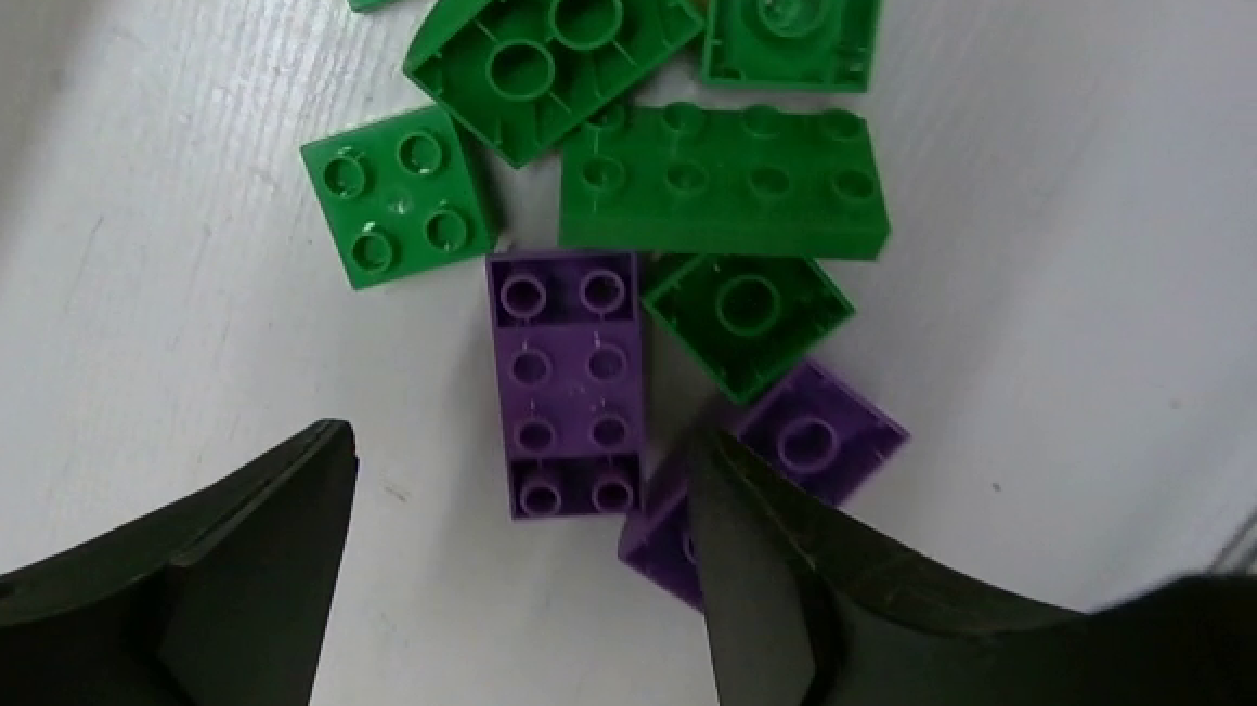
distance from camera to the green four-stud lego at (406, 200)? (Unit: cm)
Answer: Close to 17.2 centimetres.
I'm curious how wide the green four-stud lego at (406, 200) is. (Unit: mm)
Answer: Close to 33 millimetres.
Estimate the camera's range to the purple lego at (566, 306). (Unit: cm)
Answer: Roughly 18.1 centimetres from the viewpoint.
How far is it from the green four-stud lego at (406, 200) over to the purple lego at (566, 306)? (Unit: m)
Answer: It's about 0.040 metres.
